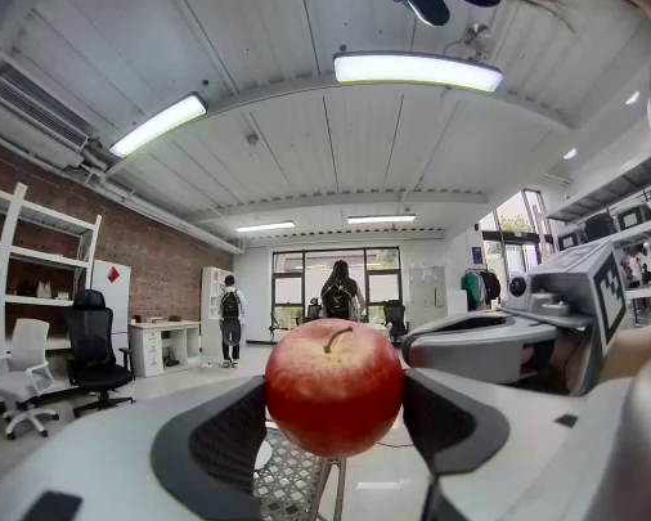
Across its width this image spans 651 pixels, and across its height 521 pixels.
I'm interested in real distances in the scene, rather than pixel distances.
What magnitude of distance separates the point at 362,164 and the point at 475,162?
1423 millimetres

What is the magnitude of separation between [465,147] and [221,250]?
4713 mm

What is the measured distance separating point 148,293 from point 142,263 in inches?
18.59

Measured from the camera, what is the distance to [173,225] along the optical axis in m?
2.706

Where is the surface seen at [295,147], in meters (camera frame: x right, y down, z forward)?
(-0.314, -1.205, 1.918)

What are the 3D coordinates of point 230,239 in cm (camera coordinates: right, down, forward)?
(-226.2, -52.7, 439.6)

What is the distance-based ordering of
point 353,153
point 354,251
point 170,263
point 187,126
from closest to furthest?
point 187,126 < point 353,153 < point 170,263 < point 354,251

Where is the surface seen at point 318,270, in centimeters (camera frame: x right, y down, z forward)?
(-16.4, 23.9, 454.8)

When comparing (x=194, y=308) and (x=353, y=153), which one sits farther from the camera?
(x=194, y=308)

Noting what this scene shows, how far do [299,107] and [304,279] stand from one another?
3558mm

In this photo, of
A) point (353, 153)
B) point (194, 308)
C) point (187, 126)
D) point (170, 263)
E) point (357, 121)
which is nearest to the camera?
point (187, 126)

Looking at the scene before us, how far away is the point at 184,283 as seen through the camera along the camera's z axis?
301.4 centimetres

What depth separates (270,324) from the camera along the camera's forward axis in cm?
419.2

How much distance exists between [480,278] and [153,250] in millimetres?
6337

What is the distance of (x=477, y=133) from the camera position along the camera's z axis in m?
1.506

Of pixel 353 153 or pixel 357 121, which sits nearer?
pixel 357 121

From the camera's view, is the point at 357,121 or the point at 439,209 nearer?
the point at 357,121

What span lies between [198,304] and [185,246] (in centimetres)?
112.7

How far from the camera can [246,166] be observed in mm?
2152

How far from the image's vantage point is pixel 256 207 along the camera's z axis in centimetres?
297.3

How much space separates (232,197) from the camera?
278.8 centimetres

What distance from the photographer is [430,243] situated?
14.225 ft

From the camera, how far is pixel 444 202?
8.726ft
